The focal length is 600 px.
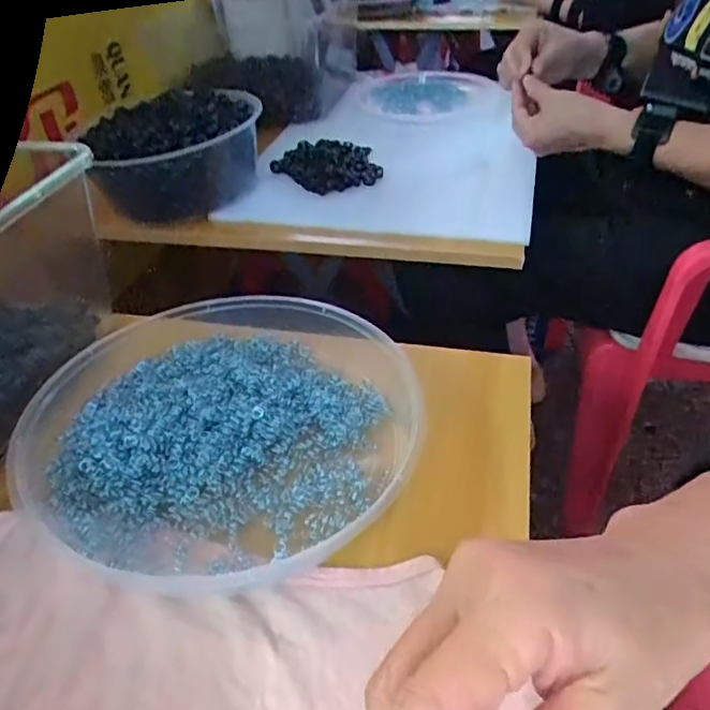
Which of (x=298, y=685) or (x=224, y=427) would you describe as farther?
(x=224, y=427)

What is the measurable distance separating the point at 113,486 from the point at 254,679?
13.5 centimetres

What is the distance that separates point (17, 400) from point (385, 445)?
22.9cm

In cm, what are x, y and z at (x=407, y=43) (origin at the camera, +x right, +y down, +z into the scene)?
(14.0, -83.8, 160.9)

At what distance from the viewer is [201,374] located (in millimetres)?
398

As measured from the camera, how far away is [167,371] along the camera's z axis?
406 mm

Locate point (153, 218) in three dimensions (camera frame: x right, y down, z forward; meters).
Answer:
(-0.231, -0.157, 0.687)

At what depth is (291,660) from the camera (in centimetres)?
27.8

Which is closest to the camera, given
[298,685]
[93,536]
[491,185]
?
[298,685]

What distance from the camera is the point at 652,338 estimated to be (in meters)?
0.725

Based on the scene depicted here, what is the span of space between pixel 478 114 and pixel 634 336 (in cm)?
33.6

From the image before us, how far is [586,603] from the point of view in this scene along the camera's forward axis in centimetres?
17.1

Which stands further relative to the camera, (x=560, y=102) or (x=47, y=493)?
(x=560, y=102)

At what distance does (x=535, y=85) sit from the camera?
2.274ft

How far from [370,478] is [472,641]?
183 millimetres

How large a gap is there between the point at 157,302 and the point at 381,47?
994 mm

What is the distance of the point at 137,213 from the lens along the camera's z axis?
688 mm

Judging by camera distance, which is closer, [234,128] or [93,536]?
[93,536]

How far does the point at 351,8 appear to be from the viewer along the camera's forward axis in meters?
1.136

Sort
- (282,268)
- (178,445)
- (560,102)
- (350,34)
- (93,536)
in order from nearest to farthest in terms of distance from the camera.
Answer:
1. (93,536)
2. (178,445)
3. (560,102)
4. (282,268)
5. (350,34)

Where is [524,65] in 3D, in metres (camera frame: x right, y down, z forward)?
(0.200, -0.341, 0.706)

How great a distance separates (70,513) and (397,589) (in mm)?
183

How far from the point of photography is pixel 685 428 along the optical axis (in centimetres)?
108.8
